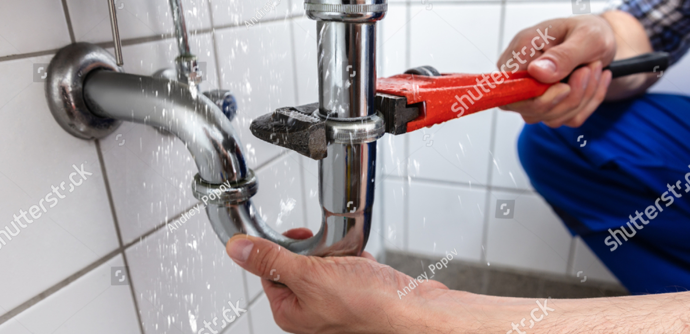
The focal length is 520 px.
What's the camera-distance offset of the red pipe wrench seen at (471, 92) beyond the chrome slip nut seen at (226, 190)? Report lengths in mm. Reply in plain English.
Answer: 51 millimeters, approximately.
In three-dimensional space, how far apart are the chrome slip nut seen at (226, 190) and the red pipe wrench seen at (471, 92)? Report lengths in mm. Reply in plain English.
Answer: It comes to 187 millimeters.
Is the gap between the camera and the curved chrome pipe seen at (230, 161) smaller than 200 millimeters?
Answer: no
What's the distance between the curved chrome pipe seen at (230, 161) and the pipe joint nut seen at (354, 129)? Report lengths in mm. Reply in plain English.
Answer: That's roughly 79 millimeters.
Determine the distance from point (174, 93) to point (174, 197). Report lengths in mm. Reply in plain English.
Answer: Around 125 millimeters, point to point.
